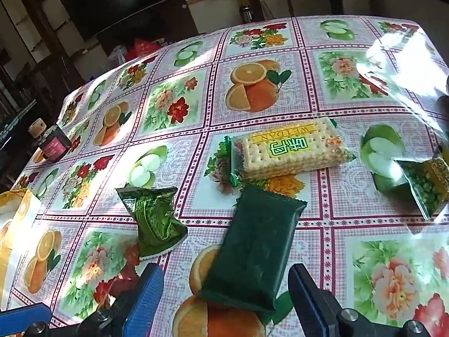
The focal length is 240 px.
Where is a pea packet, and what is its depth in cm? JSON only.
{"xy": [151, 207], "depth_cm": 16.8}
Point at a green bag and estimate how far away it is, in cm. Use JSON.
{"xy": [246, 272], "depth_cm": 14.9}
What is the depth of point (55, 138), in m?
0.35
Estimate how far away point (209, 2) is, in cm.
157.7
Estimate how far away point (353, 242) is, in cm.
14.6
